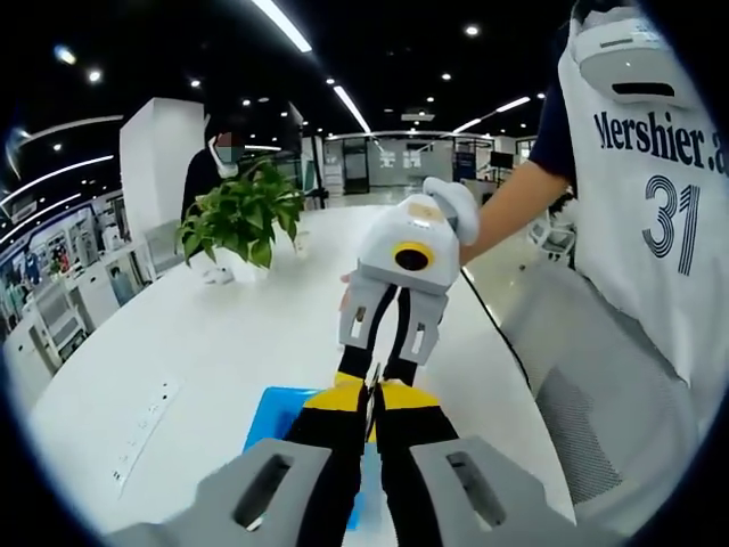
Measured from the camera, point (333, 258) is 80 cm away.
When point (518, 340) and point (473, 403) are compared by distance to the camera, the closer is point (473, 403).
The range from the camera to point (478, 308) is 48 cm.
